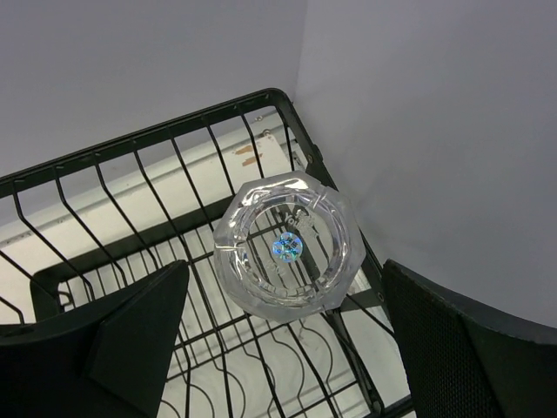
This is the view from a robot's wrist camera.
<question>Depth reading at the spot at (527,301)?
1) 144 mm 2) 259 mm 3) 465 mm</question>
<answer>2)</answer>
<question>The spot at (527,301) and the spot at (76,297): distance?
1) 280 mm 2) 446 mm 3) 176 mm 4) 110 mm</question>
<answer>2)</answer>
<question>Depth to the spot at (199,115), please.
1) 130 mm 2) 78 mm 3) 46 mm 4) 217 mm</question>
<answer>4)</answer>
